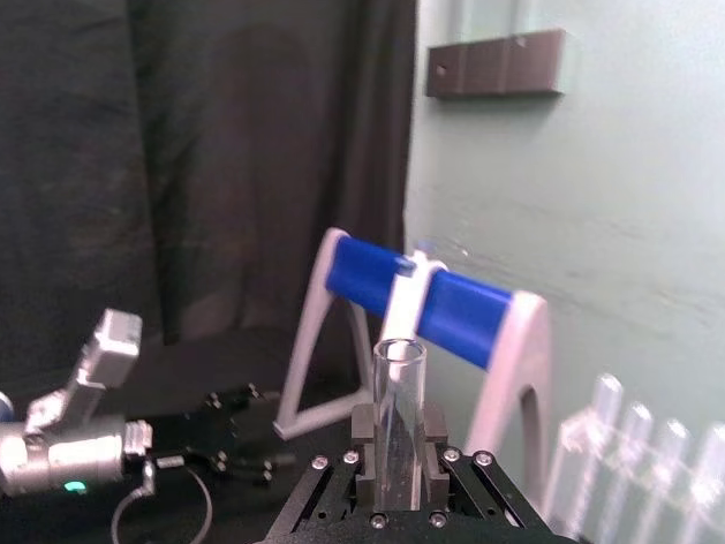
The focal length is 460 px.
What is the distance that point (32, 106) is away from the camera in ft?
1.963

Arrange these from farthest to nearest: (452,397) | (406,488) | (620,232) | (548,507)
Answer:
(452,397) → (620,232) → (548,507) → (406,488)

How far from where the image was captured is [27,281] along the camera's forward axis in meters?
0.662

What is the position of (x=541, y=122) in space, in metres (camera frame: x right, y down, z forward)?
(0.292, -0.244, 0.738)

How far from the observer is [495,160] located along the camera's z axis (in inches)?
31.98

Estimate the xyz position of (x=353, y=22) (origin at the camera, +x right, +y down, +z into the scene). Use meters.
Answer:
(-0.017, -0.450, 0.813)

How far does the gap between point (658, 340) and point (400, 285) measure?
0.467 meters

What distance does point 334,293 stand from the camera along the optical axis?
582 mm

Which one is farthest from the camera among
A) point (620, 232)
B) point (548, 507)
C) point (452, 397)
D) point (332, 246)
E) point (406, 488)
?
point (452, 397)

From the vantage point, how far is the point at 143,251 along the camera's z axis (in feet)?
2.463

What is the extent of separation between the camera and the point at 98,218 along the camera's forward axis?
0.691 meters

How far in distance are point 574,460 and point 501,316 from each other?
0.122m

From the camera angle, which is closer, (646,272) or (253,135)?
(646,272)

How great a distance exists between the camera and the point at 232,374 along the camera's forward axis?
755 mm

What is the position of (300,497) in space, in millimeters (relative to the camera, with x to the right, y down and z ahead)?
(-17, 61, 122)

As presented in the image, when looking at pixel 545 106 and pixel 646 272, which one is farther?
pixel 545 106

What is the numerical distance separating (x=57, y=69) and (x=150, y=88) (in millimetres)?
120

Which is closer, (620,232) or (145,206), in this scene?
(620,232)

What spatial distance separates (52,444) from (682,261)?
0.752 m

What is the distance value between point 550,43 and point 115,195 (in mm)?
695

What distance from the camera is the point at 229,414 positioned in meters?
0.456

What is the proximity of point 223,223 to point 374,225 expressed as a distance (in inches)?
11.89

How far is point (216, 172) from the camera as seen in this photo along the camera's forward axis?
790 mm
